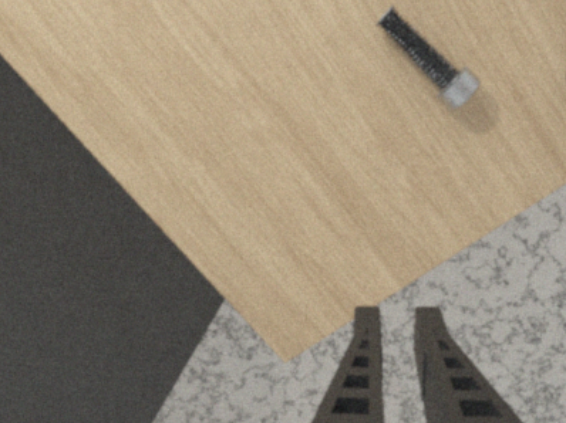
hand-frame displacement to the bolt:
3.5 cm to the right, then 8.8 cm up, then 21.8 cm forward
